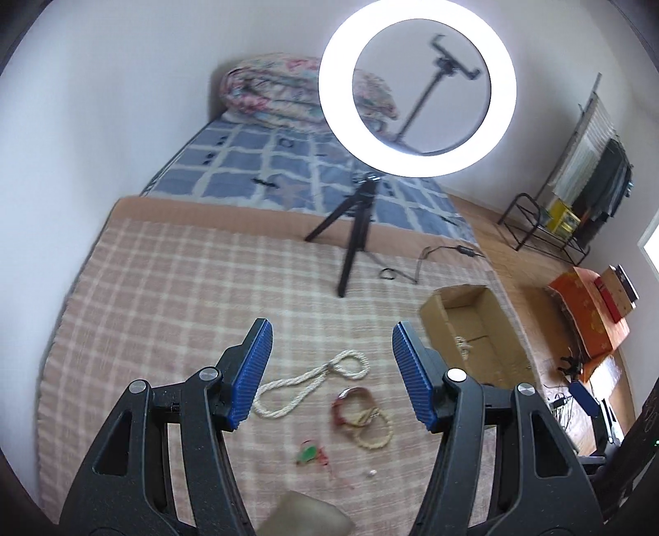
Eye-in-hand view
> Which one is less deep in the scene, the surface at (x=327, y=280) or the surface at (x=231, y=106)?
The surface at (x=327, y=280).
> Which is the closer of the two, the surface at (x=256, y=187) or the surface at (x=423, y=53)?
The surface at (x=256, y=187).
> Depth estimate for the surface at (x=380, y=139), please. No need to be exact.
12 in.
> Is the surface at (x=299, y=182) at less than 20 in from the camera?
No.
